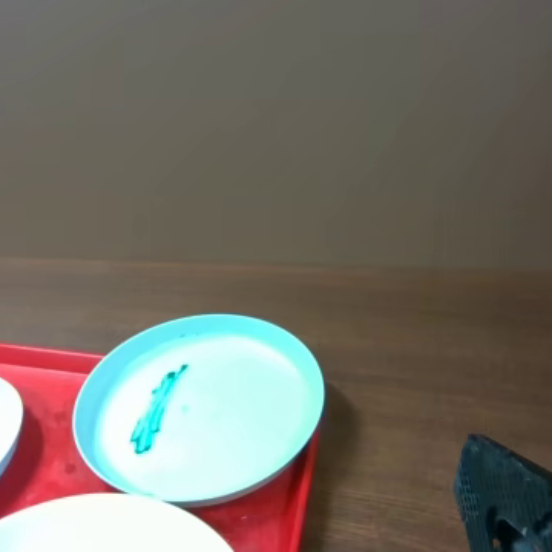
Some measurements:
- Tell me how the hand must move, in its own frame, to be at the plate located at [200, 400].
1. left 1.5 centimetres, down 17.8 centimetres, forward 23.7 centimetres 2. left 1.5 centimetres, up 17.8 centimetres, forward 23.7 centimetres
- 1.
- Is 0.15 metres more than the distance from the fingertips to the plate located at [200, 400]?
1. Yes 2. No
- 2.
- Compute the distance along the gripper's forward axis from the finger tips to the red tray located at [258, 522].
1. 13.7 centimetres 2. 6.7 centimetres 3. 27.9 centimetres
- 1.
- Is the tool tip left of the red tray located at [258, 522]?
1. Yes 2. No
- 1.
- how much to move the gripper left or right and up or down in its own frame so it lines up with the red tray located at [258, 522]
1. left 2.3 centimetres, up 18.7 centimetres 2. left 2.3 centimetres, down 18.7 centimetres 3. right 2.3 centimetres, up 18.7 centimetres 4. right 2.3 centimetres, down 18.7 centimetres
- 4.
